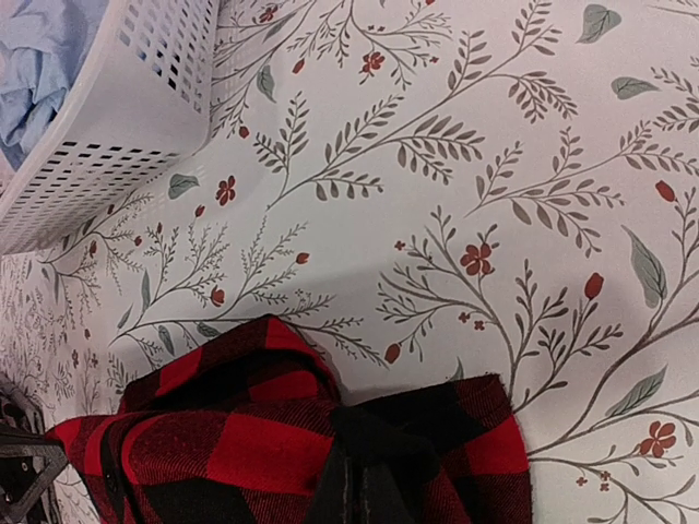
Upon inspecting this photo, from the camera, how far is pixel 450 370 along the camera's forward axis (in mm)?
138

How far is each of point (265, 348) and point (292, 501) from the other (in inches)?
2.62

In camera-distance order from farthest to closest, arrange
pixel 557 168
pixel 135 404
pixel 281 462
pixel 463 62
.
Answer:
pixel 135 404 > pixel 463 62 > pixel 557 168 > pixel 281 462

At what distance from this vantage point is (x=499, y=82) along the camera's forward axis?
0.470 ft

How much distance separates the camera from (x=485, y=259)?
138mm

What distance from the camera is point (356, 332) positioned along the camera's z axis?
15.7 cm

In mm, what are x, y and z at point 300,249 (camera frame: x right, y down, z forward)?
(-24, -5, 175)

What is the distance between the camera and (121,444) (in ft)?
0.36

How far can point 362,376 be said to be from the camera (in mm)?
153

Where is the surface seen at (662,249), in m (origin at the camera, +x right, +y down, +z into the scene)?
(0.118, -0.004, 0.107)

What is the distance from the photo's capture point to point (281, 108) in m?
0.19

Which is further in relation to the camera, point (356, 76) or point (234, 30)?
point (234, 30)

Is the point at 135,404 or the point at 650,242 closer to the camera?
the point at 650,242

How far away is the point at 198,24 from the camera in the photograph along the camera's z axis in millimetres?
199

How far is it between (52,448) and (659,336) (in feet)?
1.06

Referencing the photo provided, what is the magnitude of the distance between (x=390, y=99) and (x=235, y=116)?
101 mm

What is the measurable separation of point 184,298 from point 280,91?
0.13 meters
